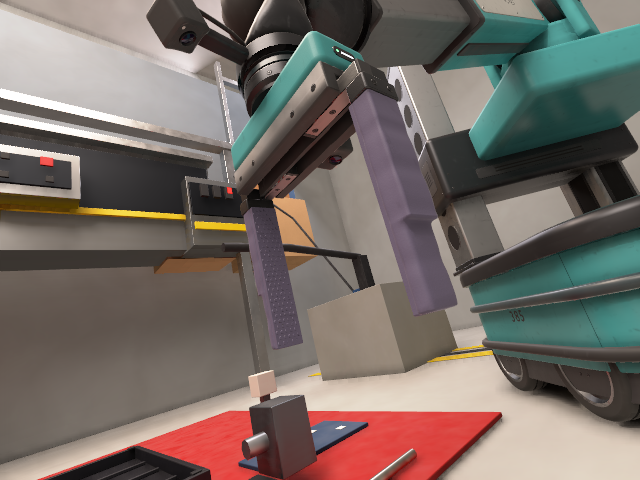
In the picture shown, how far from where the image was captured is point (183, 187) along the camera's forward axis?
5.731 ft

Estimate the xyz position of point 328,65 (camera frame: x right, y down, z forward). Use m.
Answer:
(0.005, -0.102, 0.187)

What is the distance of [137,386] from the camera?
73.06 inches

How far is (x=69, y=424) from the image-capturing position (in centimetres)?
162.1

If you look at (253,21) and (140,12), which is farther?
(140,12)

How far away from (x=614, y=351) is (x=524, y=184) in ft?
1.667

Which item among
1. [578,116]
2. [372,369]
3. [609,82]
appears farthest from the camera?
[372,369]

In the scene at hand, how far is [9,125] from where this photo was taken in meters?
1.359

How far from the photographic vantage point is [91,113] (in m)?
1.605

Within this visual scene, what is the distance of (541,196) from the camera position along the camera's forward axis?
2.190 metres

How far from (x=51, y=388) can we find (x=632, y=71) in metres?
2.426

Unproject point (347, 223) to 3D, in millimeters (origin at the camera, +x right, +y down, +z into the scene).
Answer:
(304, -183, 3543)

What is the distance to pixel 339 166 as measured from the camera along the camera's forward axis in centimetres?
365.4

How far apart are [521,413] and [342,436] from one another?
0.314m

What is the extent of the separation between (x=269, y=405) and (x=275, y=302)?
0.285 m

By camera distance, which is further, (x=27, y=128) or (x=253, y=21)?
(x=27, y=128)

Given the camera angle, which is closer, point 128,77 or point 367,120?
point 367,120

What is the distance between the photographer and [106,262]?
1.589 metres

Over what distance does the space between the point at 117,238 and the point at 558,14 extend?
5.624 feet

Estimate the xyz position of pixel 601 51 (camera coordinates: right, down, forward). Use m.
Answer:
(0.491, -0.329, 0.559)

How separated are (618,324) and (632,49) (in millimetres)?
496

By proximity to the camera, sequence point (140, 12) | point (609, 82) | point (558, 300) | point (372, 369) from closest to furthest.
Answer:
point (558, 300), point (609, 82), point (372, 369), point (140, 12)

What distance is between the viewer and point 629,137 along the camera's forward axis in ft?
2.484
